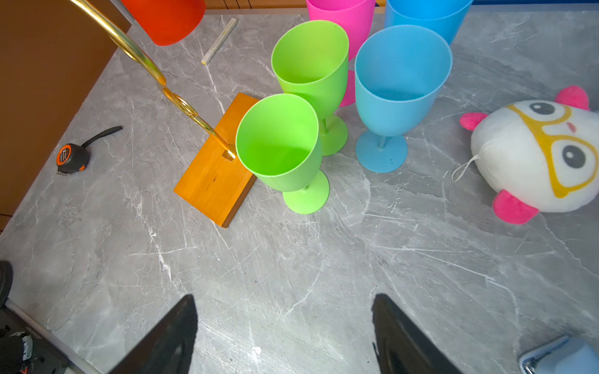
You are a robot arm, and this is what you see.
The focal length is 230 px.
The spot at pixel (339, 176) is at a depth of 0.37 m.
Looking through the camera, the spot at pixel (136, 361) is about 0.06 m away.
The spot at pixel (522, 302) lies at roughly 0.28 m from the camera.
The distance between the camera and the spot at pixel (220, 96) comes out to 0.47 m.
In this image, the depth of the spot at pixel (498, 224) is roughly 0.31 m.
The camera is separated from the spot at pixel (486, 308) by 0.29 m.
